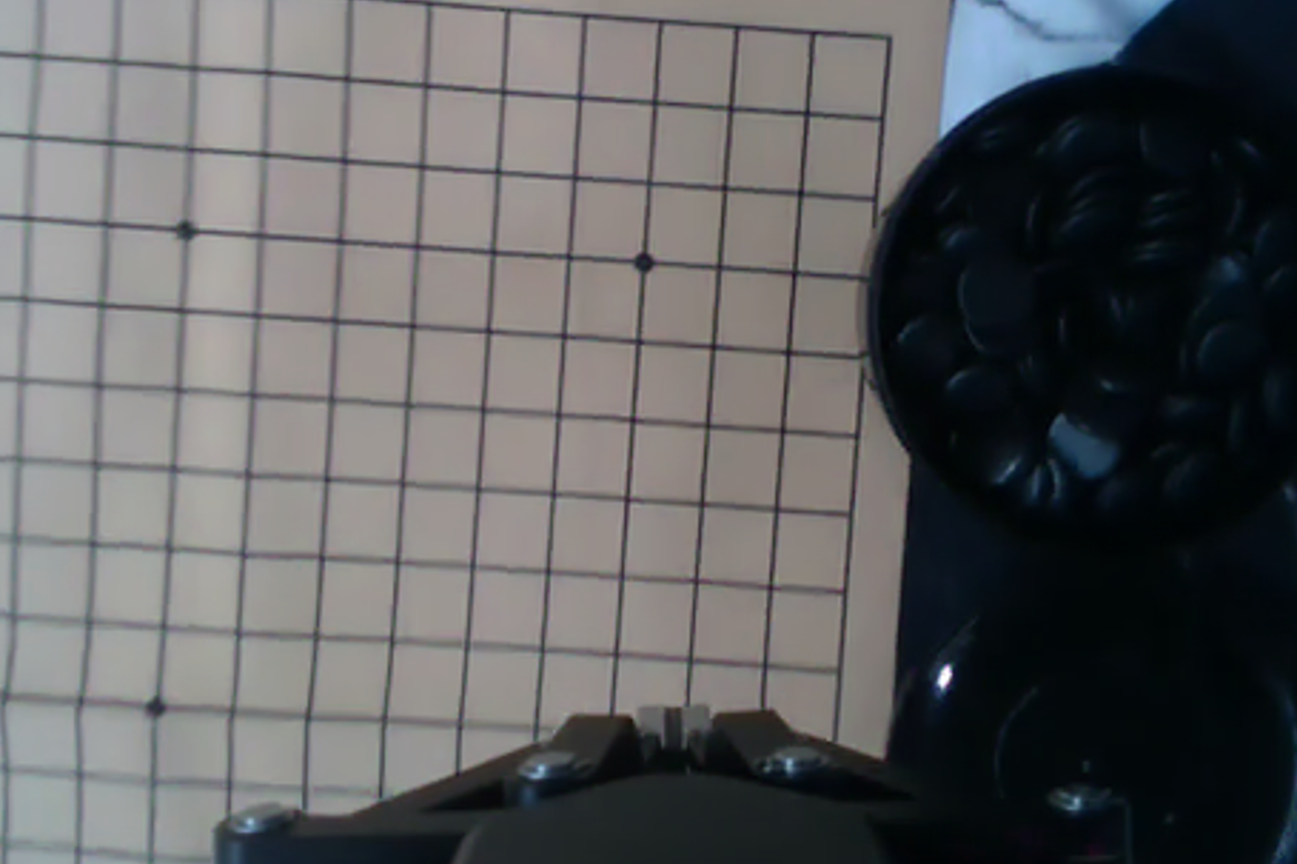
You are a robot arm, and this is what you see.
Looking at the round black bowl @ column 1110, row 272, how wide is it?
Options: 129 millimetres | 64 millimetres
129 millimetres
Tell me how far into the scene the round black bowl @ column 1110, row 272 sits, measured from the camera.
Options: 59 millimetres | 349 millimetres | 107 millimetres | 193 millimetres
349 millimetres
